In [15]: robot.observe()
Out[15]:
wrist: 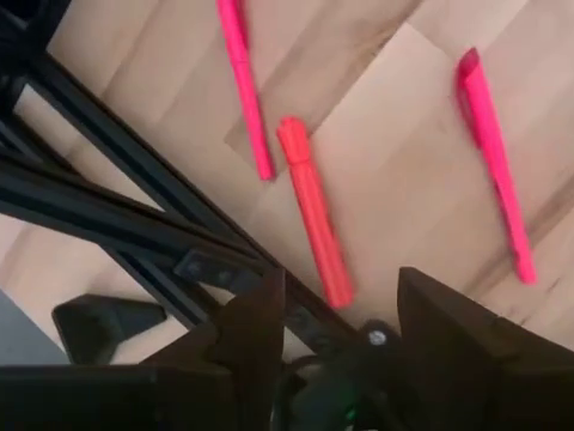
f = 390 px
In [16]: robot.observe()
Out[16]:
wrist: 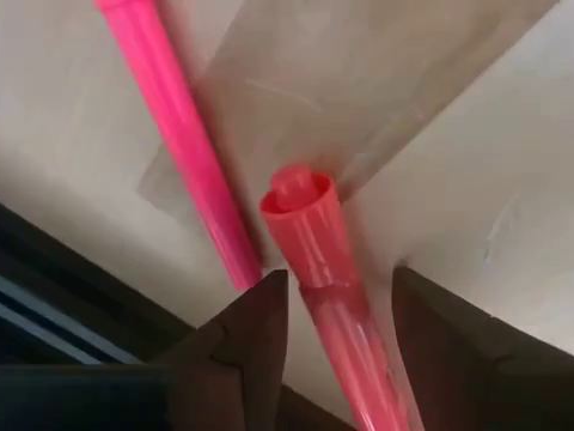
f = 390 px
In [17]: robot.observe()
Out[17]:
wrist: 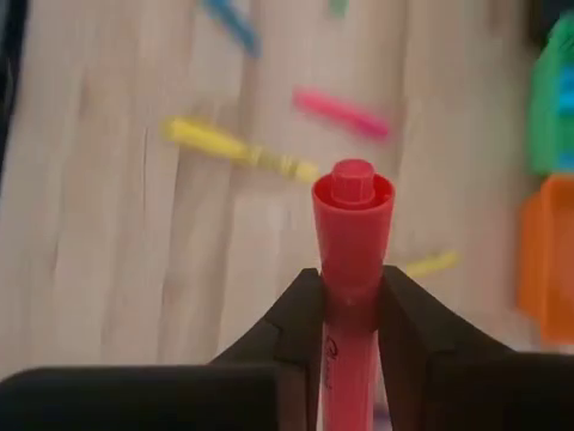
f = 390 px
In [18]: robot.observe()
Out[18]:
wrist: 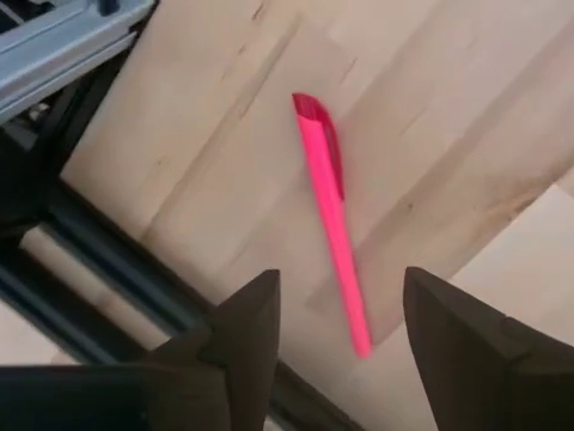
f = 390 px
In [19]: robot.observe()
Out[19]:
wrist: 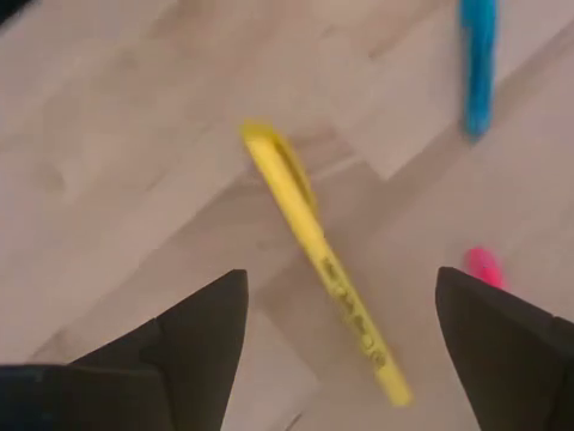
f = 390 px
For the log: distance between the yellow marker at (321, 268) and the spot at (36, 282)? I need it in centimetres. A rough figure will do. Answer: It comes to 13 centimetres.
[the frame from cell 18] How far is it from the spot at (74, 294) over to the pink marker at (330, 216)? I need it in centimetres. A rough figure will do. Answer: approx 15 centimetres
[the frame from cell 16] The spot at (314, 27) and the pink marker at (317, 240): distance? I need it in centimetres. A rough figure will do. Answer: Approximately 5 centimetres.
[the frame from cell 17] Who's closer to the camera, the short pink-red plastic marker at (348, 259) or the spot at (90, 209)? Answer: Going with the short pink-red plastic marker at (348, 259).
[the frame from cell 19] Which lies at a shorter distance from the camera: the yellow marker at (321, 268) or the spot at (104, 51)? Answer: I'd say the yellow marker at (321, 268).
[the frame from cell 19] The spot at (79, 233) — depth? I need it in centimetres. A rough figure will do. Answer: It's 19 centimetres away.
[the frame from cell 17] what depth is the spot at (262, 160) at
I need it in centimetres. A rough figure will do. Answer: I'd say 32 centimetres.
